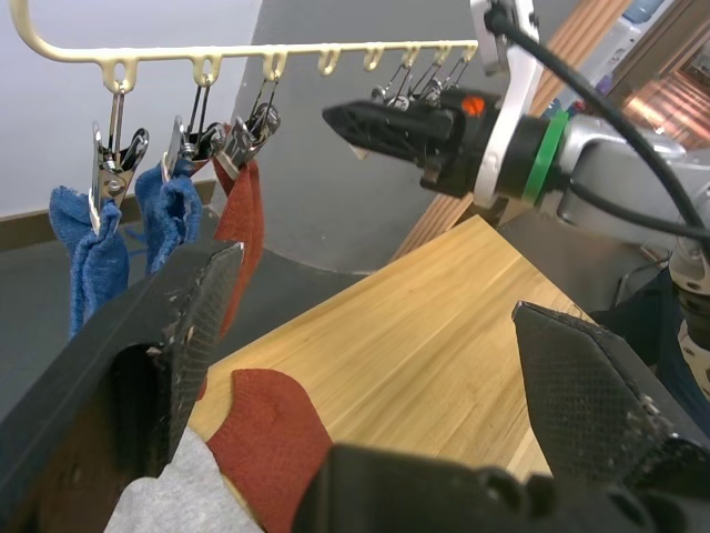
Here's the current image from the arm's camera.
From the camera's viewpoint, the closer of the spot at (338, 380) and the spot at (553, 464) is the spot at (553, 464).
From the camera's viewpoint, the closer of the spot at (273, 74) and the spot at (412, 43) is the spot at (273, 74).
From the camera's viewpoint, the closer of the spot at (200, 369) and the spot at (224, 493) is the spot at (200, 369).
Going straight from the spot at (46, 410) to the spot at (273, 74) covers 15.8 cm.
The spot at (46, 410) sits 6.3 cm from the camera.
